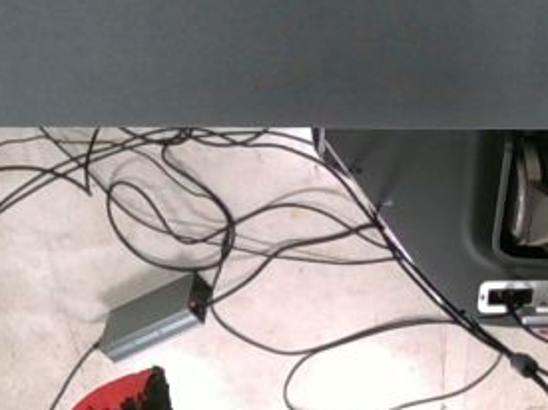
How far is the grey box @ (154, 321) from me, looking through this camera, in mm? 1423 mm
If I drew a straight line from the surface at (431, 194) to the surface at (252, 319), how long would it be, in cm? 68.5 cm
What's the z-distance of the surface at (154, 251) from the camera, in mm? 1438 mm
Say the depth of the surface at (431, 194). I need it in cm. 92.2 cm
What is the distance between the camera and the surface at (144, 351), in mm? 1456 mm
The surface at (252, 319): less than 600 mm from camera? No
